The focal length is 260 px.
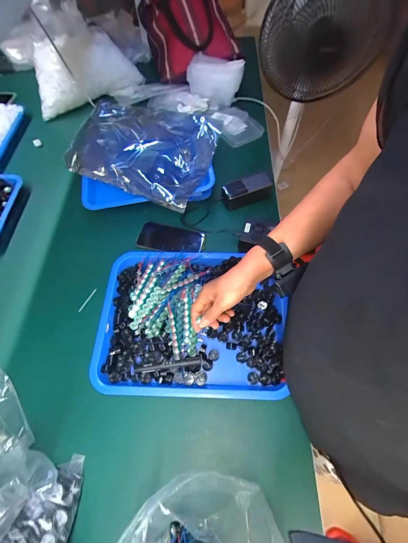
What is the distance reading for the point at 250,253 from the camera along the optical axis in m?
0.436

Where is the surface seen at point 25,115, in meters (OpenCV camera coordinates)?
(-0.544, -0.476, 0.803)

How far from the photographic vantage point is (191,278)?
562mm

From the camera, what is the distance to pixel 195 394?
0.476 meters

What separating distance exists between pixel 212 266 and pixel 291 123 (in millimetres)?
697

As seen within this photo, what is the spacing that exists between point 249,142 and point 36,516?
3.107 ft

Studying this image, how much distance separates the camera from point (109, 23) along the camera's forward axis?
0.902 m

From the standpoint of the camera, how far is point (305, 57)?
0.663 meters

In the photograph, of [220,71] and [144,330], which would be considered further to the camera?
[220,71]

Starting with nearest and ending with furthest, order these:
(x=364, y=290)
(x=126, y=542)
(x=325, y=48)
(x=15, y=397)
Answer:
(x=364, y=290) < (x=126, y=542) < (x=15, y=397) < (x=325, y=48)

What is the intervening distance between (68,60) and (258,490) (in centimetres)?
117.0

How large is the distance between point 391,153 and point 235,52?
912mm

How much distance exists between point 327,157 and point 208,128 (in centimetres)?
126.6

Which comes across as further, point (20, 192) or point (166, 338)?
point (20, 192)

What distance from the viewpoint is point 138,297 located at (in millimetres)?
542

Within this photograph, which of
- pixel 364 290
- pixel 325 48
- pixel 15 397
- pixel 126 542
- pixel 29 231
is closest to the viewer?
pixel 364 290

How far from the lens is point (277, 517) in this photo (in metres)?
0.430

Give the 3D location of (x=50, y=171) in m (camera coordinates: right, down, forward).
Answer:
(-0.454, -0.296, 0.779)

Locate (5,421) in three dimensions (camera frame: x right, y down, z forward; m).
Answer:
(-0.364, 0.275, 0.484)

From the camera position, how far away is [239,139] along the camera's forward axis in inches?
31.99

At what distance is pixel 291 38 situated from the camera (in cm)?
65.5

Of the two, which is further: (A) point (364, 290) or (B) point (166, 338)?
(B) point (166, 338)

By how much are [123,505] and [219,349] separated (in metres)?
0.316
